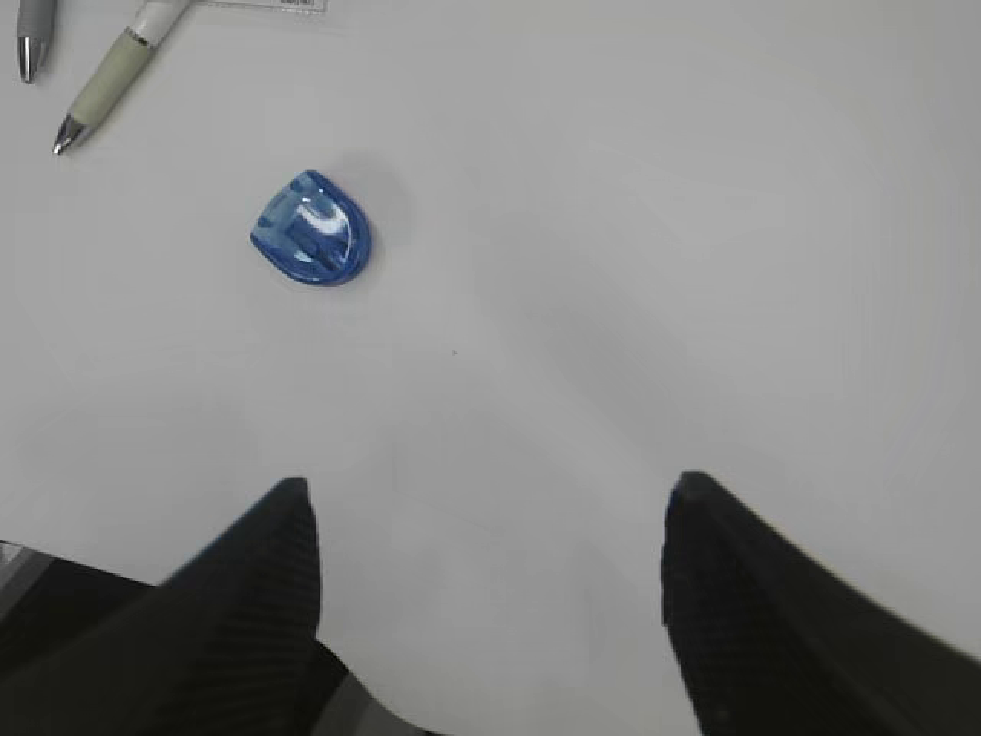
(1) What is the forward (approach-axis) distance from the jaw tips to the blue pencil sharpener near (311,230) in cm? Just the number.
Solution: 17.1
(2) Right or left: which way to slide the gripper toward the blue pencil sharpener near (311,230)?
Solution: left
